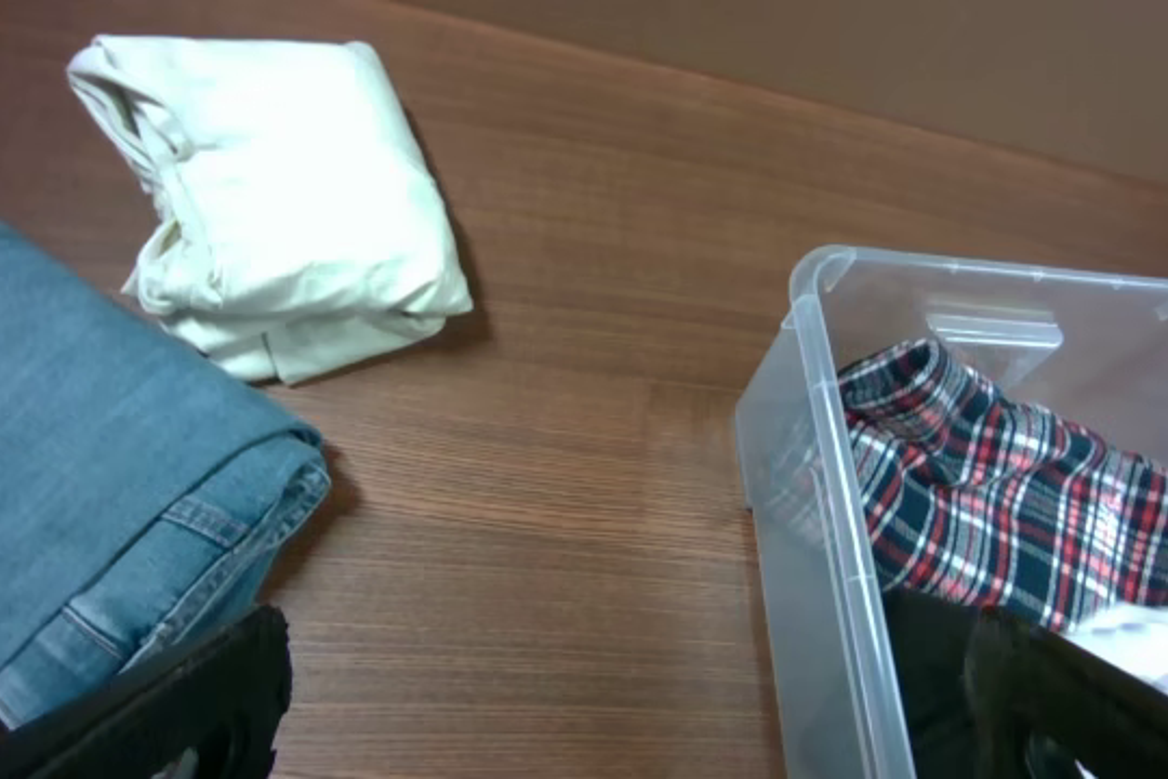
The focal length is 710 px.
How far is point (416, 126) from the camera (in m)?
0.474
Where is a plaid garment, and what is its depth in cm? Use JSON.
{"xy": [1028, 520], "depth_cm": 37.7}
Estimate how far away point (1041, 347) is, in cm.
39.3
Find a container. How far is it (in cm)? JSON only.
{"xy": [1134, 353], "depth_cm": 42.1}
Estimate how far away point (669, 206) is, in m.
0.493
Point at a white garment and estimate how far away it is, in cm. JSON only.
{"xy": [297, 271], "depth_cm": 33.4}
